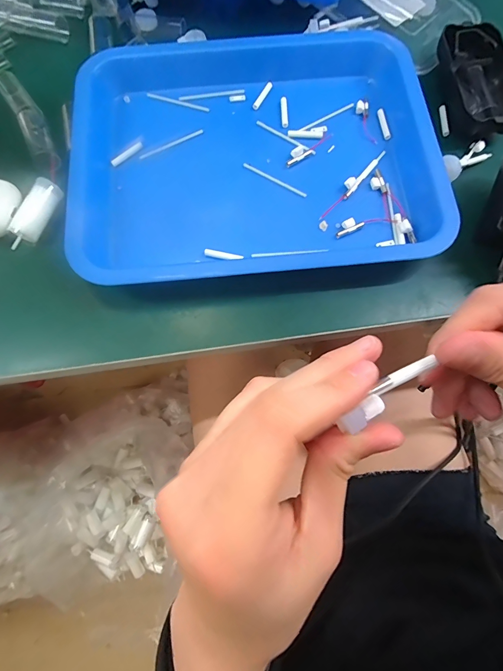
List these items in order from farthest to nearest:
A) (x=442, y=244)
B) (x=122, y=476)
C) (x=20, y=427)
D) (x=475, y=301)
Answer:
(x=20, y=427) > (x=122, y=476) > (x=442, y=244) > (x=475, y=301)

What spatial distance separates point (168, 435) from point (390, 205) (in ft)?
1.904

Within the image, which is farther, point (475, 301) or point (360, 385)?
point (475, 301)

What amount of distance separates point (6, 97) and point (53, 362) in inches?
9.46

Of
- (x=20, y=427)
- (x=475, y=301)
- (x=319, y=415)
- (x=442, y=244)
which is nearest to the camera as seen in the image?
(x=319, y=415)

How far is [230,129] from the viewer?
304mm

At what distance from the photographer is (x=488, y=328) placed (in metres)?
0.132

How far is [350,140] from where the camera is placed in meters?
0.300

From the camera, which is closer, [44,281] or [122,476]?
[44,281]

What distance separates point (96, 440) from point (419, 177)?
0.722m

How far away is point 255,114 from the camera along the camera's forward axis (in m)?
0.309

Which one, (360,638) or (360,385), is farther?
(360,638)

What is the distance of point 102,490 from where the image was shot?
0.648 meters

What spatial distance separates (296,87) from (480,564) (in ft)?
1.530

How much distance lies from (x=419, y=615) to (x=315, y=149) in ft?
1.278

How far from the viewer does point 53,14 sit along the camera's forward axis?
0.336 meters

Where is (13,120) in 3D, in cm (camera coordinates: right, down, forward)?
(-20.6, -18.7, 29.8)

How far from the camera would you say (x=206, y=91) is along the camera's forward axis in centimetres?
31.7

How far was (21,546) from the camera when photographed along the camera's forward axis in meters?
0.617

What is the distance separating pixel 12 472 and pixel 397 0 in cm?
87.4

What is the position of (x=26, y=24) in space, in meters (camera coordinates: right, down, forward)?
(-0.215, -0.297, 0.329)

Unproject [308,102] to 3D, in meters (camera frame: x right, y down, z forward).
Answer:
(0.054, -0.223, 0.330)

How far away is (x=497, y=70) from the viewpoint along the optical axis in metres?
0.298
